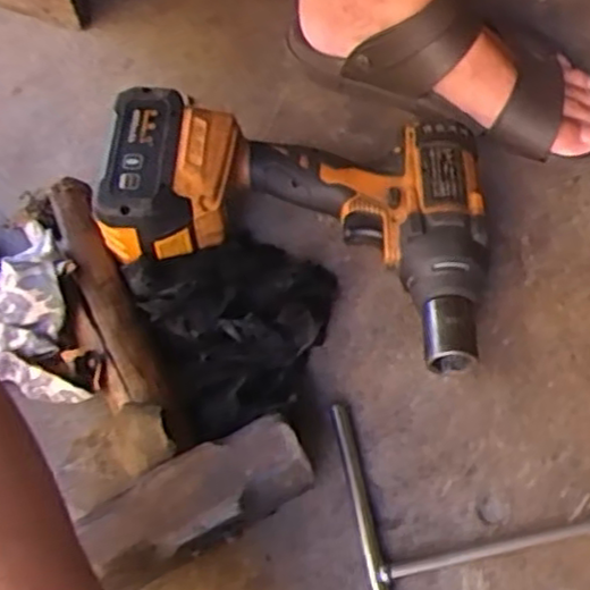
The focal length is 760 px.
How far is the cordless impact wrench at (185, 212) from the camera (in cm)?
48.6
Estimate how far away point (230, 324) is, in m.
0.444
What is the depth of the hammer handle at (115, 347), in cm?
44.4
